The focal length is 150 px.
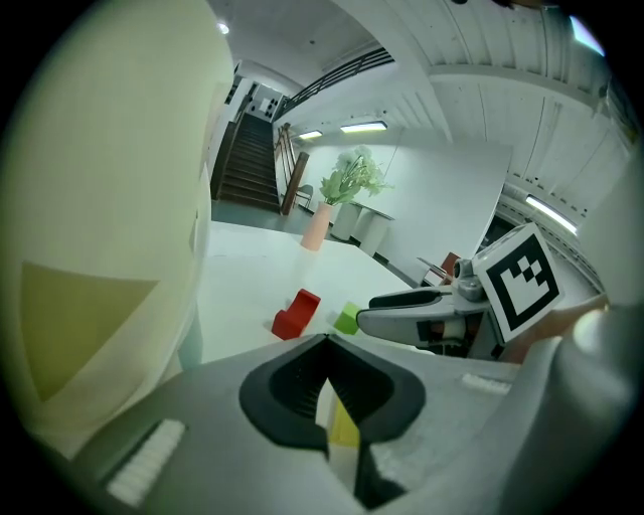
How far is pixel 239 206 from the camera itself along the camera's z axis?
7.354 feet

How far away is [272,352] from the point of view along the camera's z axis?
7.3cm

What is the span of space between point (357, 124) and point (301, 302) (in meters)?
3.214

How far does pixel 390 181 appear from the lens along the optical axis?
2365 millimetres

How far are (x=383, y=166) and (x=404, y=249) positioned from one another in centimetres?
158.8

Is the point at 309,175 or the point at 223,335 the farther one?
the point at 309,175

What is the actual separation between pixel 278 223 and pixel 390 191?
1.974 meters

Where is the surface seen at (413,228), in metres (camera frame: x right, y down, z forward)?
(1.397, -0.481, 2.143)

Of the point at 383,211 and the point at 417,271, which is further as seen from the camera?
the point at 383,211

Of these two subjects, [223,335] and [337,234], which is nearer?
[223,335]

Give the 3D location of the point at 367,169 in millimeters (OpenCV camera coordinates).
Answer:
(103, -209, 314)

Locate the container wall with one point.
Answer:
(102, 201)

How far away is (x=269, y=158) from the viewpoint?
3.168m

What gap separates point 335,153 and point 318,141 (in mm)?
977

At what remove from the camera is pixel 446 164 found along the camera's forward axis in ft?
5.528

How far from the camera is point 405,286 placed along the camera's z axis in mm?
454

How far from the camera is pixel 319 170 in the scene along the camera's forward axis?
11.886 ft

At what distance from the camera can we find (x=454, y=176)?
64.24 inches
